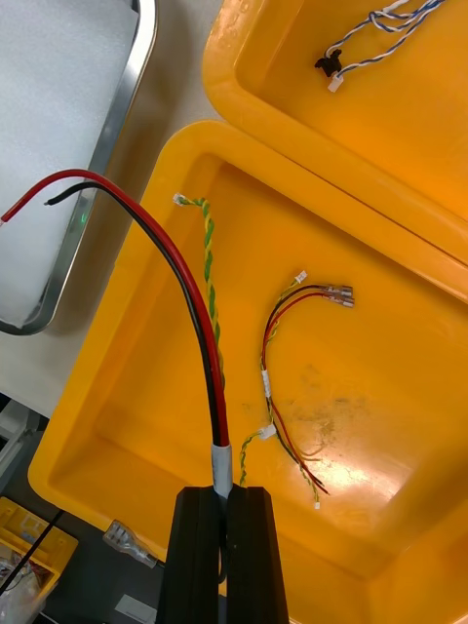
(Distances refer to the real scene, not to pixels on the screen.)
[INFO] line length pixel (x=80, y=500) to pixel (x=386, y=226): 29.2 centimeters
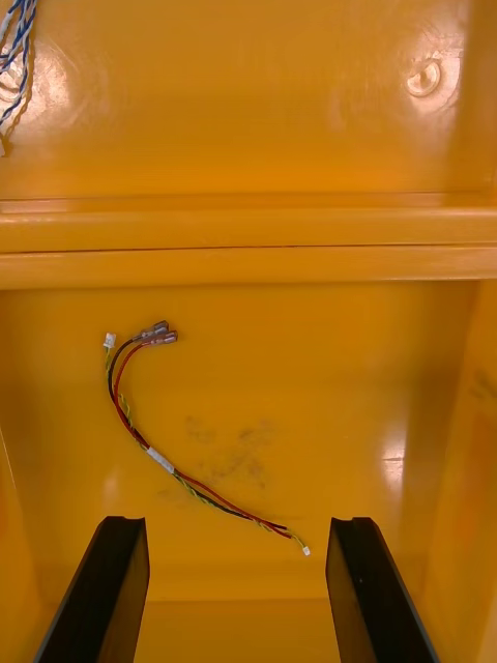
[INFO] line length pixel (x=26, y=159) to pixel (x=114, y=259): 9.6 centimeters
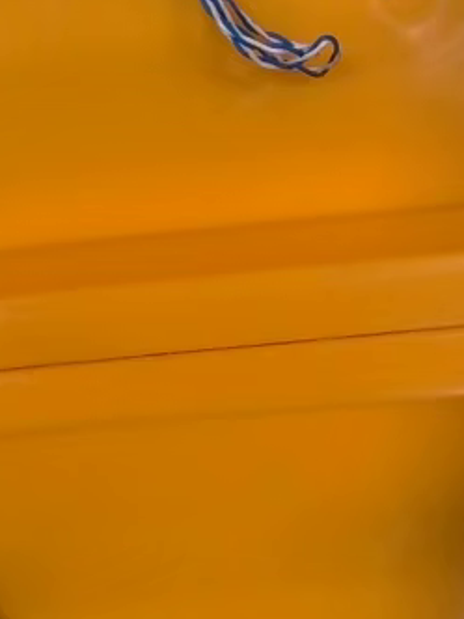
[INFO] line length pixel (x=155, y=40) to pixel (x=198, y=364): 9.6 centimeters
